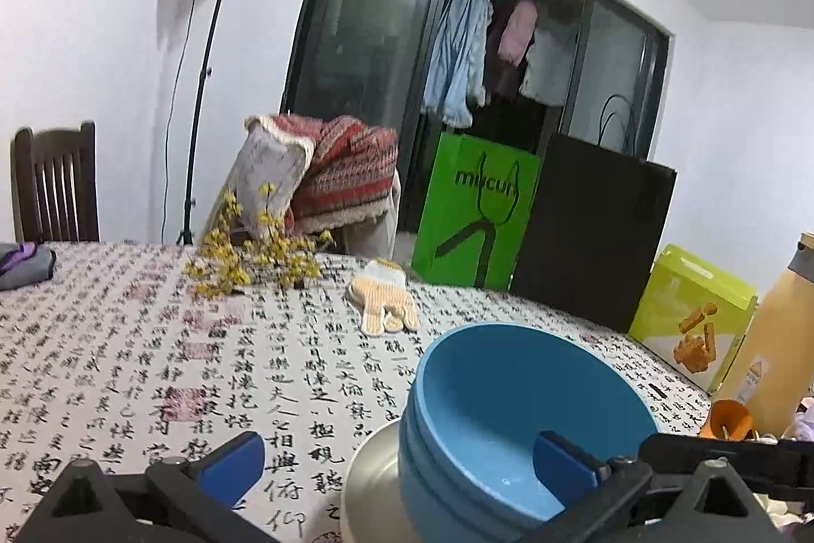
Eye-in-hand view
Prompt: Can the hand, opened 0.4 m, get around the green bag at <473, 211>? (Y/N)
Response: Y

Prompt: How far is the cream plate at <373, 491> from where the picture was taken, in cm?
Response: Looks like 26.8 cm.

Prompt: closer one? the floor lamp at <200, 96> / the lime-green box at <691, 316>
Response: The lime-green box is nearer.

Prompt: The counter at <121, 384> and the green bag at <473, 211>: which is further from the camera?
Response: The green bag.

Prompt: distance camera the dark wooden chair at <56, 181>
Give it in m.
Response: 0.766 m from the camera.

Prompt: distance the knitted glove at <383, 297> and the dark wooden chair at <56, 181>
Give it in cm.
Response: 93.3 cm or so.

